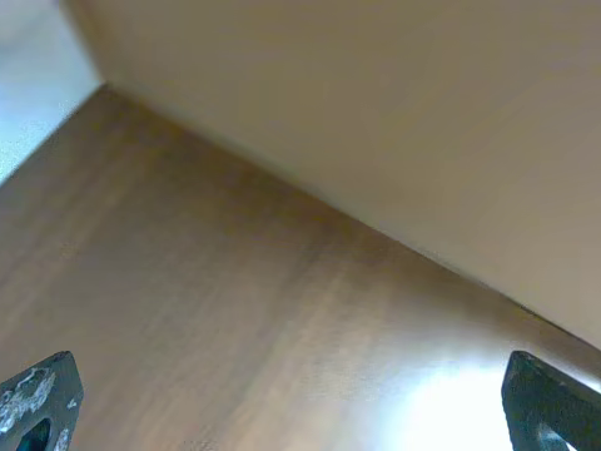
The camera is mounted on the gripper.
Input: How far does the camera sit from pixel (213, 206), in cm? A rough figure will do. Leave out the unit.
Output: 55
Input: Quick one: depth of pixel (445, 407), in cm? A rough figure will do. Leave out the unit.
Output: 48
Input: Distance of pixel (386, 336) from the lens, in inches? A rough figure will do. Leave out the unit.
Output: 20
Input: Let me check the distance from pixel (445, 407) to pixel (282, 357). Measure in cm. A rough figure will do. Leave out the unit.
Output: 20
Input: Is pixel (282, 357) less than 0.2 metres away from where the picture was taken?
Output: no
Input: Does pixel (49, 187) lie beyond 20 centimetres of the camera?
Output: yes
